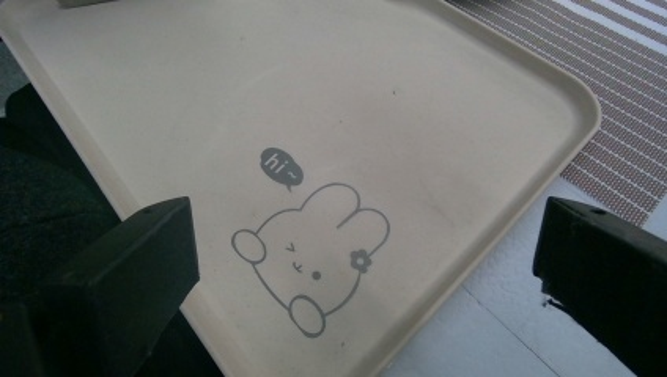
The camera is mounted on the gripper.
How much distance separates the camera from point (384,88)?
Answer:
23.4 centimetres
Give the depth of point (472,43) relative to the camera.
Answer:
25.3 centimetres
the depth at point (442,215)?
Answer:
18.9 centimetres
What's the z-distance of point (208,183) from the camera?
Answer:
19.9 centimetres
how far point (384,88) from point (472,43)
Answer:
8.2 centimetres
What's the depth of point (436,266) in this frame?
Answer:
17.5 centimetres
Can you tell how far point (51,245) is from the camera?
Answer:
18.0 centimetres
